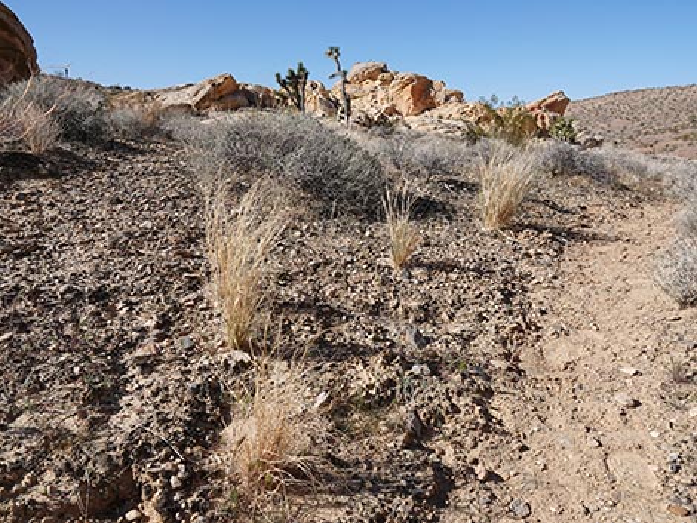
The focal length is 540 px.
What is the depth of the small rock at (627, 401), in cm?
270.1
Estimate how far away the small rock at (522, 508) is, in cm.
210.2
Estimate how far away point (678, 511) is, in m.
2.039
